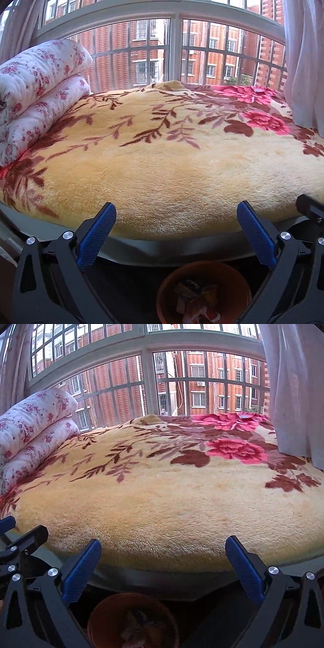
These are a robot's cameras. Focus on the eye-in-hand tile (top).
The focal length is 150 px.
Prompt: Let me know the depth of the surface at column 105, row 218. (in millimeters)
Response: 101 mm

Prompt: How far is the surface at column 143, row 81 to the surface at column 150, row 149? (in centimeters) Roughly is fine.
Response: 69 cm

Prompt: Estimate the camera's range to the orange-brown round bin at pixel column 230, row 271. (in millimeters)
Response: 287 mm

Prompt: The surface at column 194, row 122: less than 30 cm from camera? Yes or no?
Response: no

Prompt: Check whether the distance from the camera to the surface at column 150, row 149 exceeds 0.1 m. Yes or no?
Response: yes

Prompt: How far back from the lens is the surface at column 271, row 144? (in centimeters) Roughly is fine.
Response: 32 cm

